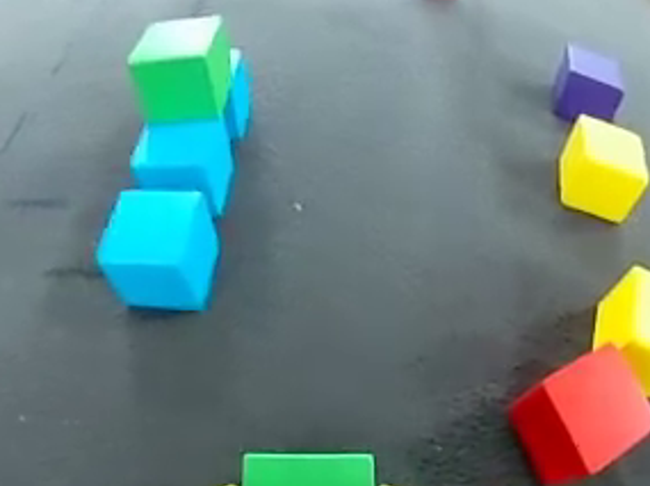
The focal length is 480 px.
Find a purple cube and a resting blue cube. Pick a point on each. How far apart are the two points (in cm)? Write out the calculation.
Purple cube: pixel (587, 85), depth ~ 18.6 cm
Resting blue cube: pixel (160, 243), depth ~ 14.4 cm
Difference across the image ~ 20.2 cm
Depth difference = 18.6 - 14.4 = 4.2 cm
Distance = sqrt(difference across the image**2 + depth difference**2) = sqrt(20.2**2 + 4.2**2) = 20.6 cm
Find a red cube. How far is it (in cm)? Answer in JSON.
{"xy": [587, 414], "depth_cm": 11.2}
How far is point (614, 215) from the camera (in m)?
0.174
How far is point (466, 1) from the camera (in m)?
0.269
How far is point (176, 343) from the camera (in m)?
0.161
